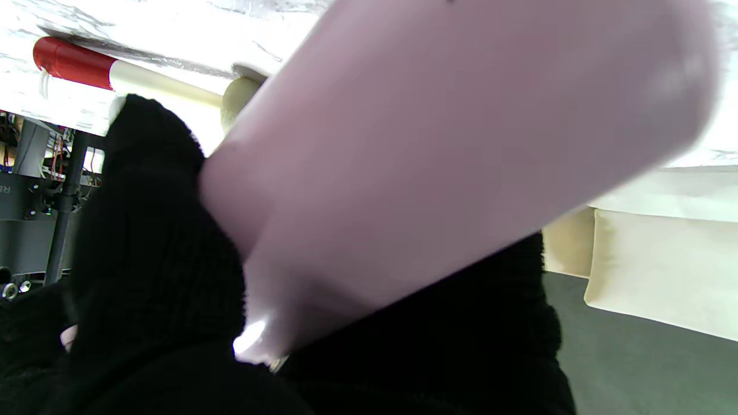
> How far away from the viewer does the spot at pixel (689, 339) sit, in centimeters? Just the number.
40.4
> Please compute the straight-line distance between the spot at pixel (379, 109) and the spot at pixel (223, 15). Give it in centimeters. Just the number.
20.8
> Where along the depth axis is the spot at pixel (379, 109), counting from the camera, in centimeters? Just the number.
6.3
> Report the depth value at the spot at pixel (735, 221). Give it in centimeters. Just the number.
38.3
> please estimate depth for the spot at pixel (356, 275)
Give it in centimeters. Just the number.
8.0
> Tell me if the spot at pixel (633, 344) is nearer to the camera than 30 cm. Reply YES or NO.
NO
